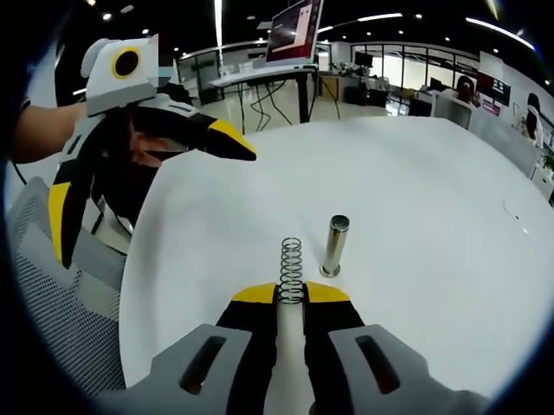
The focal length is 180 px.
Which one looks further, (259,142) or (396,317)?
(259,142)

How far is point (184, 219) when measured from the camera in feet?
0.662

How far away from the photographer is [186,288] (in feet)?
0.436

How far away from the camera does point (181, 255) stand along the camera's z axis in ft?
0.527

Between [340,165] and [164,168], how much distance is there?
34.9cm

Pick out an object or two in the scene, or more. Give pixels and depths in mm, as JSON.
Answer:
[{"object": "pin", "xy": [334, 246], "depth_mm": 113}, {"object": "spring", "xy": [292, 267], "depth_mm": 146}]

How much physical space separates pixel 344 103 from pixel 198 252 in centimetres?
504.8

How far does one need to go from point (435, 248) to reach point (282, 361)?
6.82 inches

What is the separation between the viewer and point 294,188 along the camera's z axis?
0.229m

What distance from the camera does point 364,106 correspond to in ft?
12.746

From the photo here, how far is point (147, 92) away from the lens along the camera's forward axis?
109 millimetres

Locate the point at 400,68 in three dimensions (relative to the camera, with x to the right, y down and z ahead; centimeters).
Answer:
(317.8, -375.2, 317.6)

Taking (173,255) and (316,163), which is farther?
(316,163)

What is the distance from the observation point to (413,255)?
5.38 inches

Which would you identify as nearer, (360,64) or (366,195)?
(366,195)

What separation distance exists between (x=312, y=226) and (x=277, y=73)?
14.49 inches

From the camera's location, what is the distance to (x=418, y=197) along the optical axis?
0.195m

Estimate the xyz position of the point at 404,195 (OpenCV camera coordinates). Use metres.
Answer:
(0.155, -0.012, 0.200)
